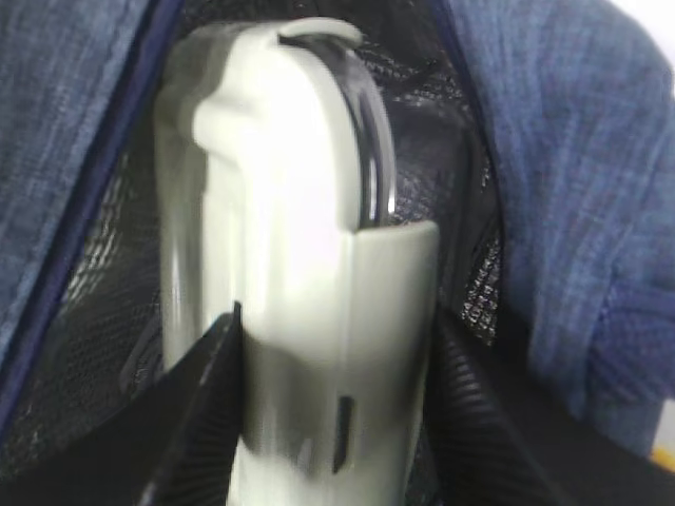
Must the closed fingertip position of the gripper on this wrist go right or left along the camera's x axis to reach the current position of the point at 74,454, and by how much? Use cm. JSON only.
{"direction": "left", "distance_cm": 3.3}

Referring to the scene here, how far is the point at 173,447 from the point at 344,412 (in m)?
0.03

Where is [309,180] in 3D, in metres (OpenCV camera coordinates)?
(-0.005, -0.009, 0.086)

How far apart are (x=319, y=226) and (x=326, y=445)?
1.61 inches

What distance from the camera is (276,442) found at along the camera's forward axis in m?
0.10

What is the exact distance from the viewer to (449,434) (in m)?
0.10

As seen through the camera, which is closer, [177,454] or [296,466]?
[177,454]

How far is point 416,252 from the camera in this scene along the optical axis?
89 mm

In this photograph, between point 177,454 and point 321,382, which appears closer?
point 177,454

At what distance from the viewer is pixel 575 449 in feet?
0.22

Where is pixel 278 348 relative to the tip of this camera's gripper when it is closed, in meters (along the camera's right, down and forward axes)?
(-0.010, -0.005, -0.028)

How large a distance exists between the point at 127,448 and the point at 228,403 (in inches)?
1.11

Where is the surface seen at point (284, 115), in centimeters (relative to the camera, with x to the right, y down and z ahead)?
(-1.0, -2.1, 9.0)

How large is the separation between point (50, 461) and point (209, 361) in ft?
0.10

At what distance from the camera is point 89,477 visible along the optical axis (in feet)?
0.20

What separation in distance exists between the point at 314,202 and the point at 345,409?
0.04 metres

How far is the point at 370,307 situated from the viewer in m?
0.09

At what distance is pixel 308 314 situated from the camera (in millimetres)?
89

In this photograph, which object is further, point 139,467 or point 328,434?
point 328,434

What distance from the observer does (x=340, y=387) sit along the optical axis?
0.299 ft

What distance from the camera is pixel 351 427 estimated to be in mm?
94

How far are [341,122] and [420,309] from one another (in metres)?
0.04

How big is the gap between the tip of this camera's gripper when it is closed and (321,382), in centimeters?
3.0

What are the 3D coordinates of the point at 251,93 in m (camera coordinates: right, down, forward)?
(-0.017, -0.026, 0.097)
